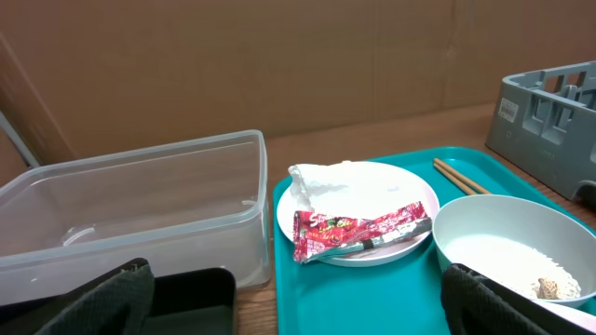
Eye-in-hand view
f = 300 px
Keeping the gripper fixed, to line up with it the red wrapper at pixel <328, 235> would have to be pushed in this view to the left.
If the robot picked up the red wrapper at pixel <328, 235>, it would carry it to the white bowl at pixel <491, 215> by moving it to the right in the frame.
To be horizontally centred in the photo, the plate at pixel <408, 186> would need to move left.
